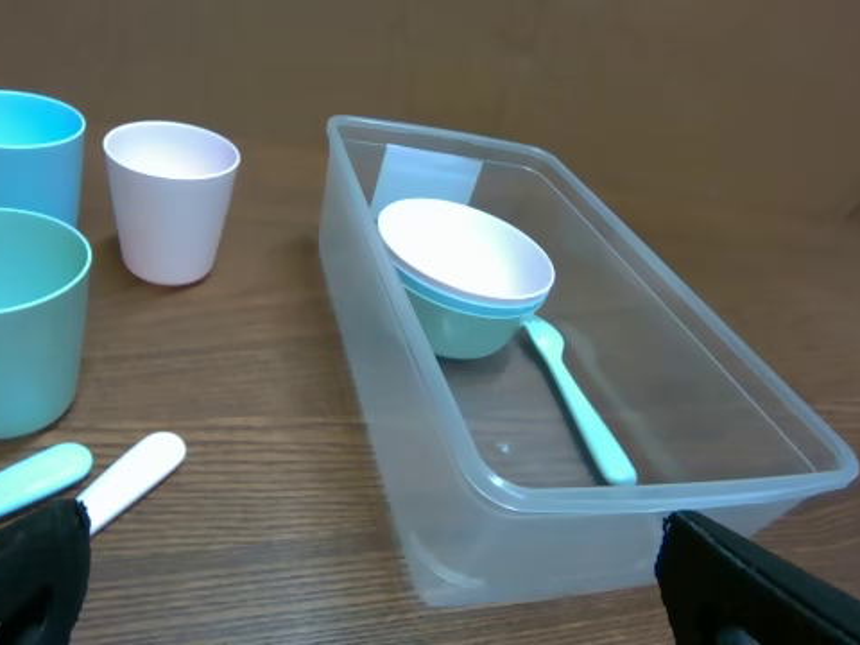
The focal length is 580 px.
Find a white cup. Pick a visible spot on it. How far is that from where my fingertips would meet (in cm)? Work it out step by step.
Where the fingertips would meet: at (372, 530), depth: about 9.5 cm
White cup: at (171, 160), depth: about 37.1 cm
Forward = object depth - fingertip depth = 37.1 - 9.5 = 27.6 cm
Right of the fingertips: about -13.2 cm
Down from the fingertips: about -13.9 cm
Distance = sqrt(forward^2 + right^2 + down^2) = sqrt(27.6^2 + (-13.2)^2 + (-13.9)^2) = 33.6 cm
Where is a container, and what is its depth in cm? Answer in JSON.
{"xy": [516, 531], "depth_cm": 19.7}
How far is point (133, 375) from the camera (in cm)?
31.1
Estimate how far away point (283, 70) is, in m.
0.56
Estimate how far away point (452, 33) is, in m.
0.58
